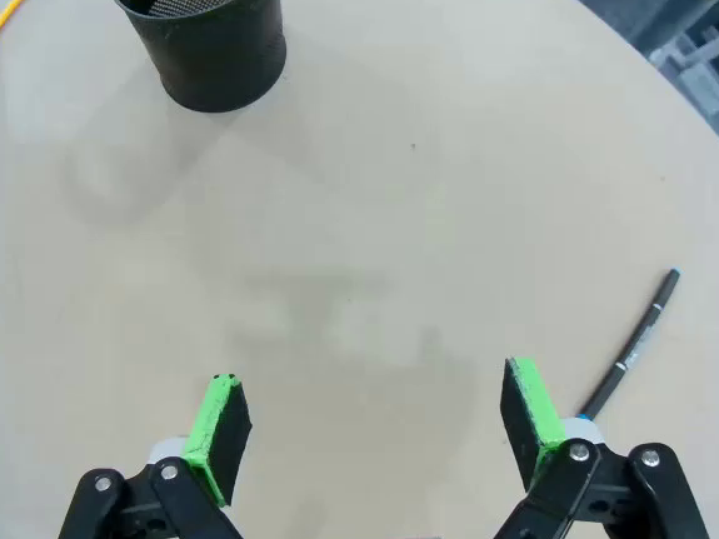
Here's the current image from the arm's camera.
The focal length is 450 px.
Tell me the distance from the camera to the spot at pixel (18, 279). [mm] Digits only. 223
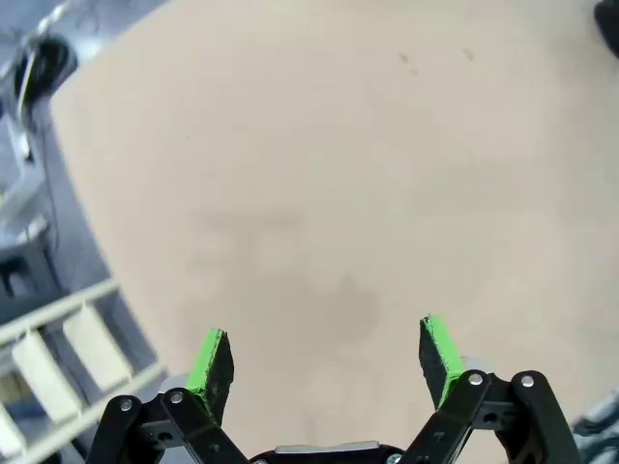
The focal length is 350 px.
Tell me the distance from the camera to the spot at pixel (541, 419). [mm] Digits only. 70
